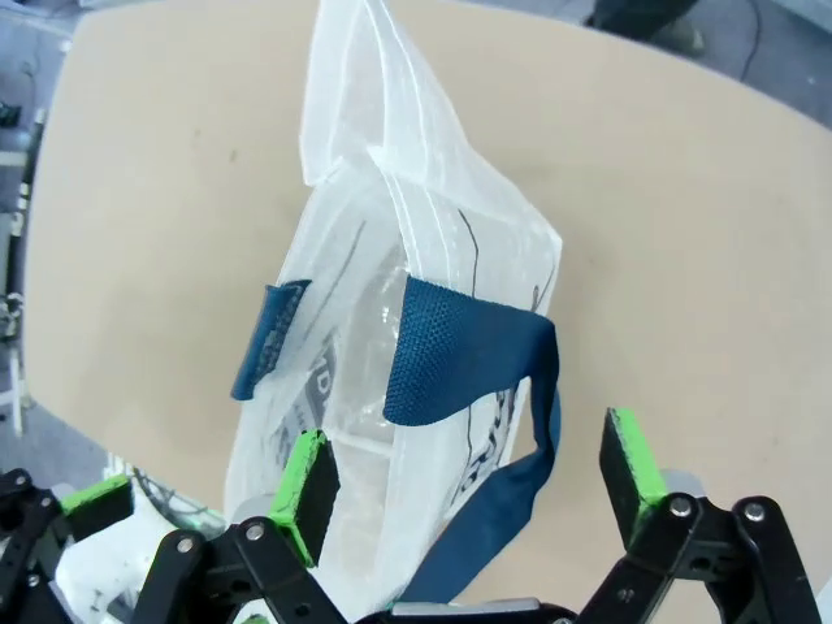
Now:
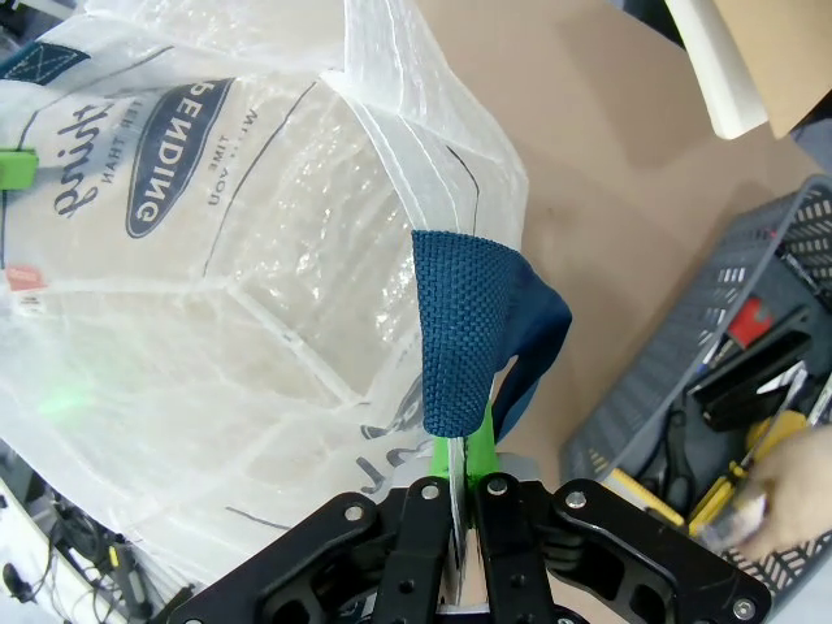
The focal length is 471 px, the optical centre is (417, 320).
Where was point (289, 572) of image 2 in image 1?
on the gripper
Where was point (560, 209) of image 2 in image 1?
[603, 256]
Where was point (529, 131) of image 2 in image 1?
[552, 190]
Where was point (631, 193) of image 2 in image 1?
[660, 217]
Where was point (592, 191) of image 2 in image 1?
[625, 229]
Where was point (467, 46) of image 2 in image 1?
[463, 120]
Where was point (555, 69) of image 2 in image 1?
[555, 118]
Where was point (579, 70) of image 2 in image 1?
[577, 111]
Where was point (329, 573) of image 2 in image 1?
on the gripper
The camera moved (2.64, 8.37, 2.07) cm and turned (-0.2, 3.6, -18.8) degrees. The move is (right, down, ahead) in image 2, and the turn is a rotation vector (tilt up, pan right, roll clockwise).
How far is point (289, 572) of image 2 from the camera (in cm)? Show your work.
Same point in image 1: it moves with the camera, so can't triangulate
Depth by eye ≈ 8.0 cm
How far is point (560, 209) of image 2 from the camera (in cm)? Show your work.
Same point in image 1: (603, 256)
Lens distortion: too large to triangulate
Depth by eye ≈ 36.3 cm
